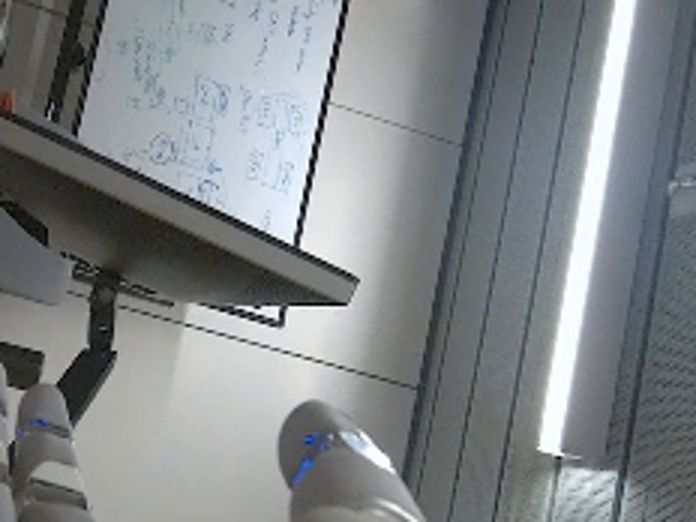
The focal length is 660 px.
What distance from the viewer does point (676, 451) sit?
1.711 metres

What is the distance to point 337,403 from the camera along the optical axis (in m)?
2.403

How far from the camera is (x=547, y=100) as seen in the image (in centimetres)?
242.9

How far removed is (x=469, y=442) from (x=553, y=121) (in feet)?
2.999

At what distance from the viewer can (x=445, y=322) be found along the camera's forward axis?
8.309ft

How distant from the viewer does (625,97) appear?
2018 mm

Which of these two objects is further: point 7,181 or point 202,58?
point 202,58

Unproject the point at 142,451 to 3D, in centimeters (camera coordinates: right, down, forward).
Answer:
(-65.7, 57.4, 208.3)

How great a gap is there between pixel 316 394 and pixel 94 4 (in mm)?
1367

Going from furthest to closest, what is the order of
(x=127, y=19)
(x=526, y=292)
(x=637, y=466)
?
(x=526, y=292), (x=127, y=19), (x=637, y=466)

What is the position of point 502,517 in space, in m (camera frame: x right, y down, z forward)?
(0.410, 0.673, 2.049)

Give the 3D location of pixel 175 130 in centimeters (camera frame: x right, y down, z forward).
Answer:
(-50.5, -36.2, 198.6)

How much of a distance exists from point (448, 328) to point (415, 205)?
429 millimetres

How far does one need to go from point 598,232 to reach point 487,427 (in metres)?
0.605

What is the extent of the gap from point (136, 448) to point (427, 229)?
1.266m

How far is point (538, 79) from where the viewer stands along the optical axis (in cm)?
249.1

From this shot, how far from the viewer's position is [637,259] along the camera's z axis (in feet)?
6.432

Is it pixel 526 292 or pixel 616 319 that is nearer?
pixel 616 319

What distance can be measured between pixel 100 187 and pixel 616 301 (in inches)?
63.55

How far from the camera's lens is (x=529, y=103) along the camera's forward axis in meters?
2.494

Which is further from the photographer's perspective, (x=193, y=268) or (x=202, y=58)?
(x=202, y=58)

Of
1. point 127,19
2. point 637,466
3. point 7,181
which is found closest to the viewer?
point 7,181

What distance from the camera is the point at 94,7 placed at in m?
1.990
